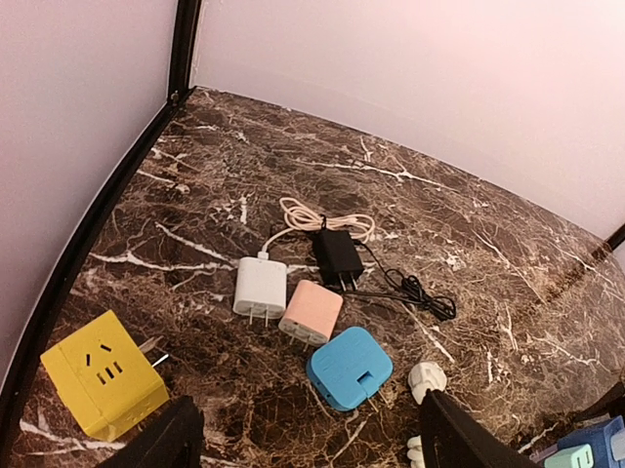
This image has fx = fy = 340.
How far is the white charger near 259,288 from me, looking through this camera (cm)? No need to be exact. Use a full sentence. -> The white charger near 259,288 sits 27 cm from the camera.
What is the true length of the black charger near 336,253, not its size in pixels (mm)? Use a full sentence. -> Measured along its longest side, the black charger near 336,253 is about 62 mm.
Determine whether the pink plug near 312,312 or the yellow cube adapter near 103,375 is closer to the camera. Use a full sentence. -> Of the two, the pink plug near 312,312 and the yellow cube adapter near 103,375, the one nearest the camera is the yellow cube adapter.
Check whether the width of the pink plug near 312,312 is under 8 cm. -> Yes
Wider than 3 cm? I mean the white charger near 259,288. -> Yes
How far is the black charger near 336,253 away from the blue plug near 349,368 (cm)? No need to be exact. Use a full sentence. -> The 3D distance between the black charger near 336,253 and the blue plug near 349,368 comes to 11 cm.
